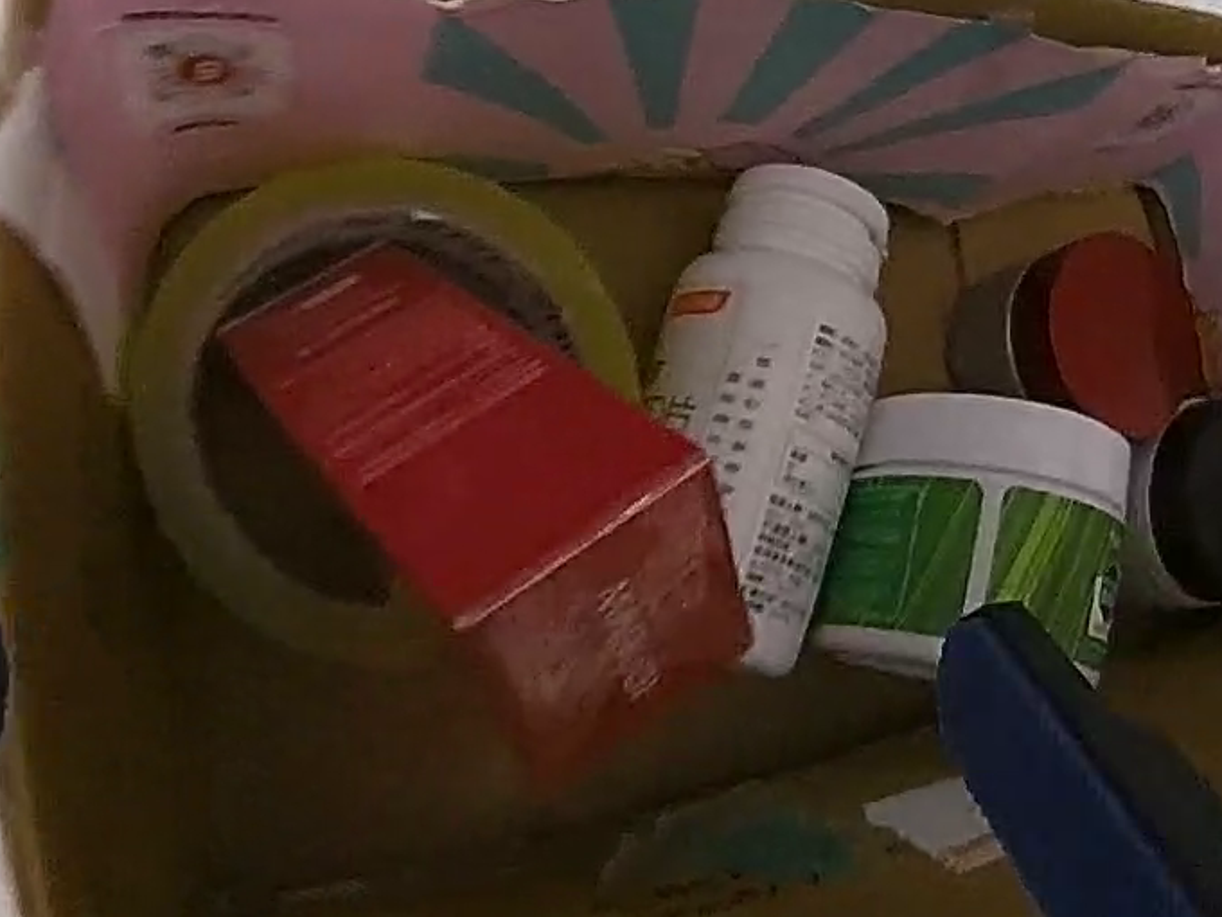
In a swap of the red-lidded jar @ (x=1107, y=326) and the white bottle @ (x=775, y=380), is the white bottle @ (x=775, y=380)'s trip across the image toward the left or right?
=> right
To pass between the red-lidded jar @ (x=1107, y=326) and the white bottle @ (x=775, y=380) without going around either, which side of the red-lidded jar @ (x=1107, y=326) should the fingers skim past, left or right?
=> left
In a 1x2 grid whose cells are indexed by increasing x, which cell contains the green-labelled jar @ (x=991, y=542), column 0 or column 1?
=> column 1
